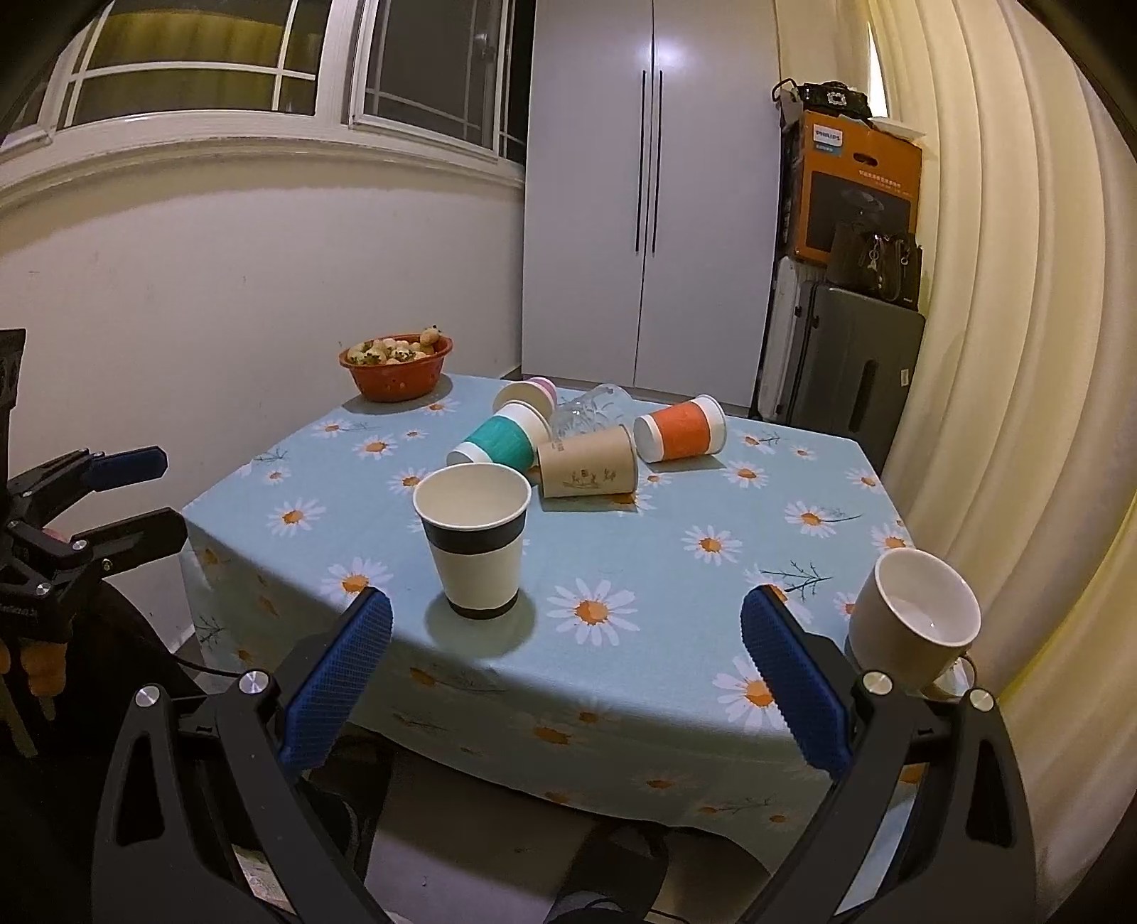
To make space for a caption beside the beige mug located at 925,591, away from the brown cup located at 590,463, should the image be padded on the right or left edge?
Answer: Right.
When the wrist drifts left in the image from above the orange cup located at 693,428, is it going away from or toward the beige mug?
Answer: Away from.
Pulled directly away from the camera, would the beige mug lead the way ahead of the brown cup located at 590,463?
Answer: No.
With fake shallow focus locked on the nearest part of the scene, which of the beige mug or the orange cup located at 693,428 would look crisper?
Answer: The beige mug.
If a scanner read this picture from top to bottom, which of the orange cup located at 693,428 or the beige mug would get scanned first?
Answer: The orange cup.
